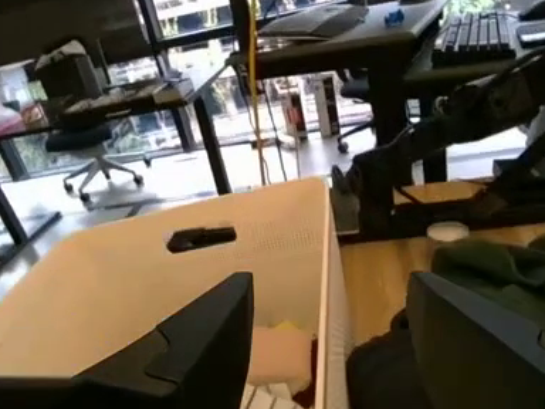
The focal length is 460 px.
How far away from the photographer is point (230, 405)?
0.08 m

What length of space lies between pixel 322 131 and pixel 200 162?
0.90 m

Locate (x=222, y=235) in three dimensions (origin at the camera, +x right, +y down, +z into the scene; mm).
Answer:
(-53, 32, 486)

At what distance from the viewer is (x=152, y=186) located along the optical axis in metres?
3.16

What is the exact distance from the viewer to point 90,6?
310.2cm

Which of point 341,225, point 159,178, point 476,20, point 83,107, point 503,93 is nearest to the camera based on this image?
point 503,93

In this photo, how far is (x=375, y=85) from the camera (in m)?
0.97

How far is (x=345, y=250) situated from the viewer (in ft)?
2.49

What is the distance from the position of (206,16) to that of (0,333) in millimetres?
3143

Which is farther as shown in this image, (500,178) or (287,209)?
(500,178)

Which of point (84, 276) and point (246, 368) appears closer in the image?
point (246, 368)

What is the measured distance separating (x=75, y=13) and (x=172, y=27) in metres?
0.64

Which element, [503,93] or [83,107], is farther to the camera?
[83,107]

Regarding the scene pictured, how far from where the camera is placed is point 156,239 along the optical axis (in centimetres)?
49.5

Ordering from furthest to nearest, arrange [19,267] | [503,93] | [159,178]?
1. [159,178]
2. [19,267]
3. [503,93]

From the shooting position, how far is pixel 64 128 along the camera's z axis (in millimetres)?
2082

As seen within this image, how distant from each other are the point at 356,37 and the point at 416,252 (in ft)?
1.62

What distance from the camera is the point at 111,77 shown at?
329.0cm

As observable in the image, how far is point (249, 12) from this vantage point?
106.7 centimetres

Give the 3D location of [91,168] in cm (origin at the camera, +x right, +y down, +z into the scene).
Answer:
(-130.3, -25.9, 332.4)

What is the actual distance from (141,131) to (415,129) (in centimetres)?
311.6

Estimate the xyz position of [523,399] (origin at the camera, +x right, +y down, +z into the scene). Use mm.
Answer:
(34, 26, 60)

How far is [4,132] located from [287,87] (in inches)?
68.60
